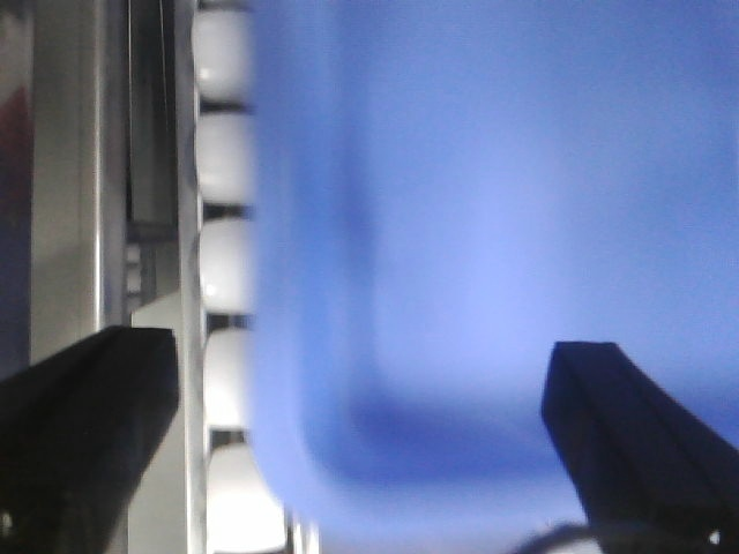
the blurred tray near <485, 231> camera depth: 9.0 in.
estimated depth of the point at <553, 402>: 4.4 in.
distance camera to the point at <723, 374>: 9.1 in.
